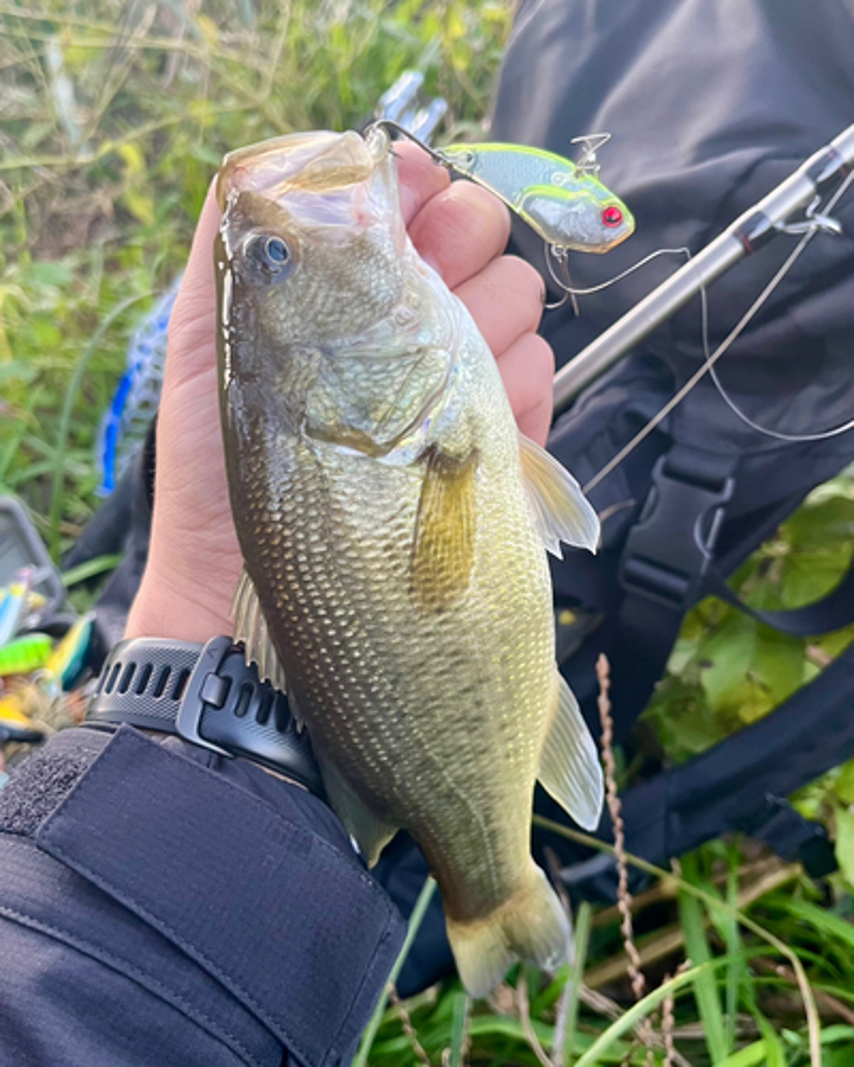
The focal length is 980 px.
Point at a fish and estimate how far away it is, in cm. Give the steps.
Location: (393, 540)
Endpoints: (285, 137), (502, 976)
Span in the image = sqrt((502 - 285)^2 + (976 - 137)^2) = 867 px
Physical span: about 23.5 cm
Depth = focal length * physical span / span in the image = 980 * 23.5 / 867 = 26.6 cm
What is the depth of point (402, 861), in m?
0.410
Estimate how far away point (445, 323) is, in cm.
26.5
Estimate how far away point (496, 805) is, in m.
0.293
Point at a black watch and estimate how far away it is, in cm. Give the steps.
Location: (203, 703)
Endpoints: (105, 662), (310, 747)
Span in the image = sqrt((310 - 105)^2 + (747 - 662)^2) = 222 px
Physical span: about 6.6 cm
Depth = focal length * physical span / span in the image = 980 * 6.6 / 222 = 29.1 cm
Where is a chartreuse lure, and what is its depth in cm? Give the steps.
Location: (547, 195)
Endpoints: (449, 146), (628, 235)
Span in the image = sqrt((628 - 449)^2 + (235 - 146)^2) = 200 px
Physical span: about 5.2 cm
Depth = focal length * physical span / span in the image = 980 * 5.2 / 200 = 25.5 cm
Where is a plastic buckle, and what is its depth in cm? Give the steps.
Location: (675, 536)
Endpoints: (652, 598), (697, 476)
Span in the image = sqrt((697 - 652)^2 + (598 - 476)^2) = 130 px
Physical span: about 4.6 cm
Depth = focal length * physical span / span in the image = 980 * 4.6 / 130 = 34.7 cm
